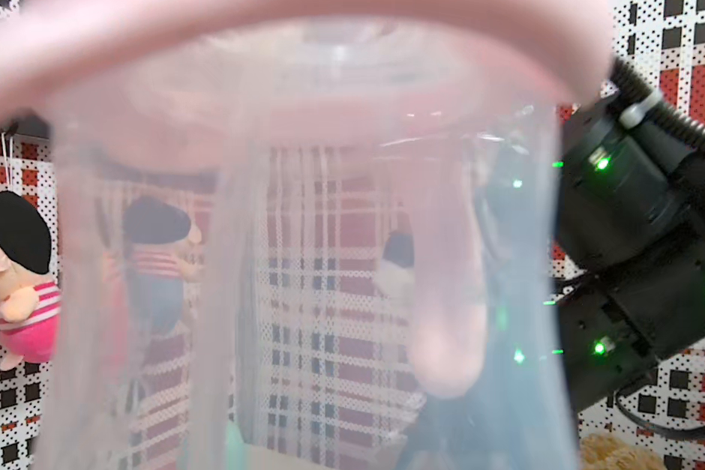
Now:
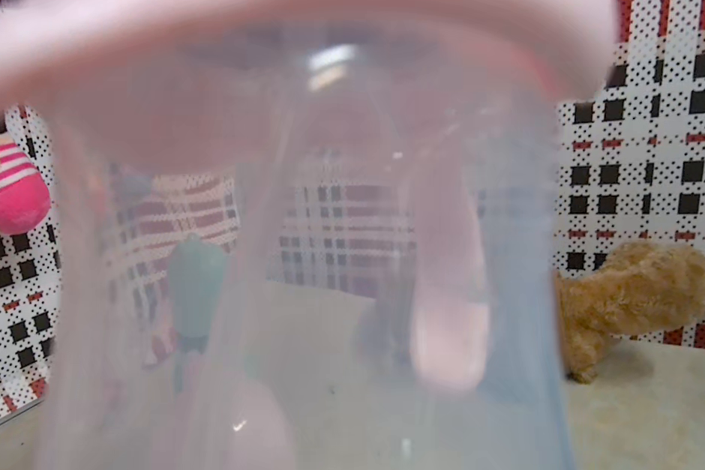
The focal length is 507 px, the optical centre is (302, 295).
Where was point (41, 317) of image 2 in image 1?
[33, 440]
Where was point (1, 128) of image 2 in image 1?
[44, 270]
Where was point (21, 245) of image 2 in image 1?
[31, 369]
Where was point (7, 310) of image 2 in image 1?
[4, 431]
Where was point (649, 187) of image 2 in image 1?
hidden
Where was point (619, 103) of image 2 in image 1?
hidden
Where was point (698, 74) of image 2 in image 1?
hidden
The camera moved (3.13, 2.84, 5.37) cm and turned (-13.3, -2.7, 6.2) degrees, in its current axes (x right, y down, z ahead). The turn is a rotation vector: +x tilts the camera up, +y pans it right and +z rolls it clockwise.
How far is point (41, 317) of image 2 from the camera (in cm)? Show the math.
Same point in image 1: (33, 440)
Lens distortion: small, but non-square pixels can throw off triangulation
Depth ≈ 67.3 cm
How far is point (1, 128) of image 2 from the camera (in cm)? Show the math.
Same point in image 1: (44, 270)
Lens distortion: small, but non-square pixels can throw off triangulation
Depth ≈ 50.1 cm
